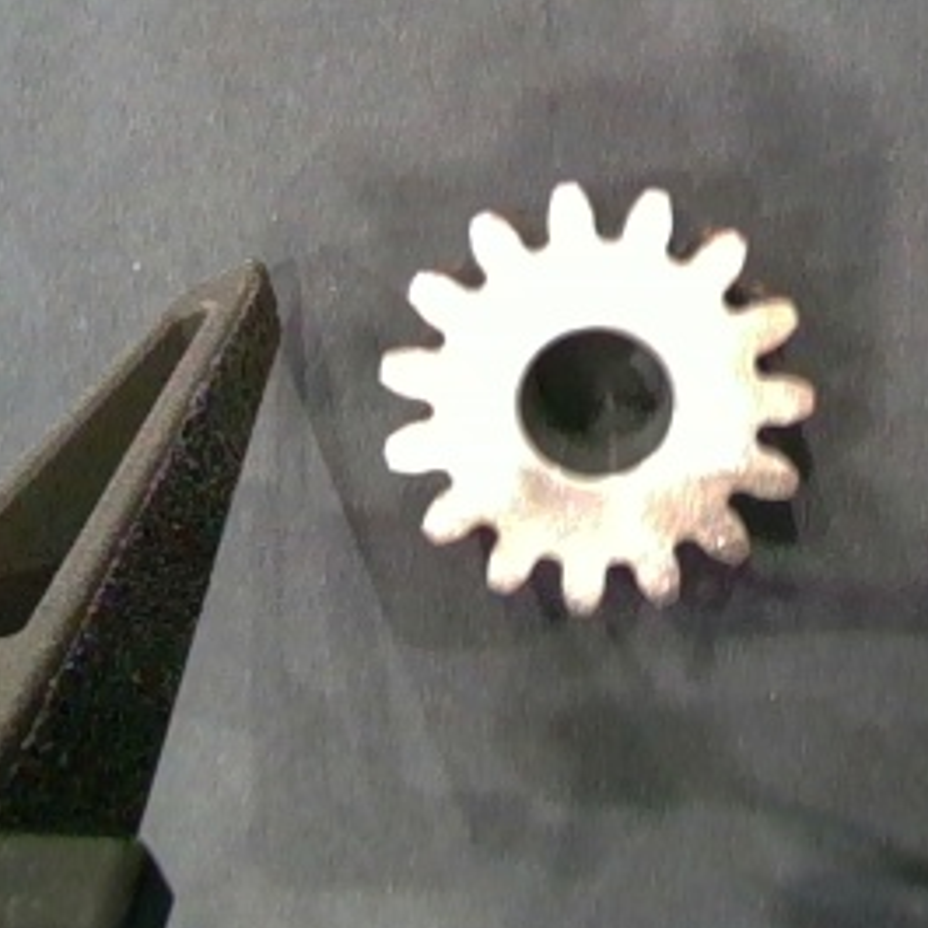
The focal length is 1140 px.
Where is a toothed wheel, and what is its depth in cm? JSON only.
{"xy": [597, 393], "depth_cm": 13.5}
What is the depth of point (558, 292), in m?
0.12
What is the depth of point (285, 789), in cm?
14.6
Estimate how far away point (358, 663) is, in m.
0.14
